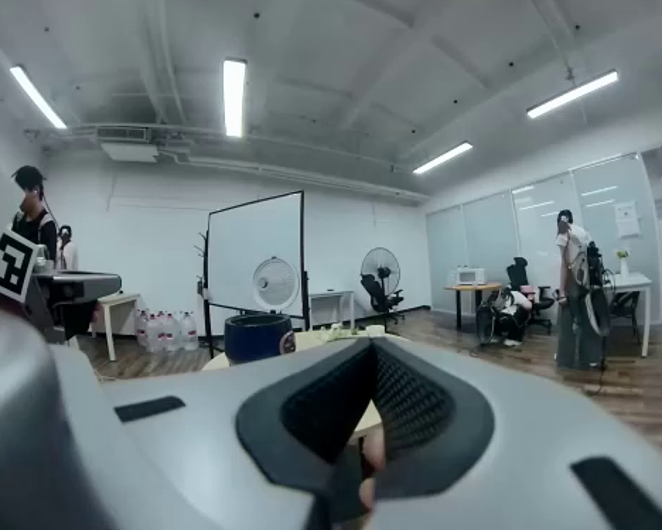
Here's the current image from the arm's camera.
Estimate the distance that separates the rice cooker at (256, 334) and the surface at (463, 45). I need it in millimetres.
Straight line: 3478mm.
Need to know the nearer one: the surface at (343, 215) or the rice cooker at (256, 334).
The rice cooker at (256, 334) is closest.
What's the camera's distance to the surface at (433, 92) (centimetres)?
234.9cm from the camera.
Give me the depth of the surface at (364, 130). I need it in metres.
The depth is 3.546m.
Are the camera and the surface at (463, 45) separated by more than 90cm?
yes
